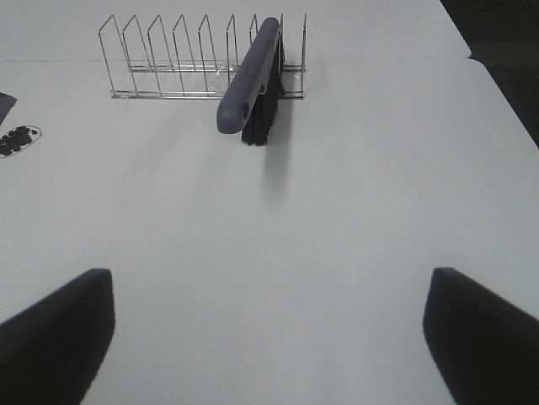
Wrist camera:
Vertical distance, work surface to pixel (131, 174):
0.0 centimetres
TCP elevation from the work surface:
26.1 centimetres
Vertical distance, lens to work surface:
36.8 centimetres
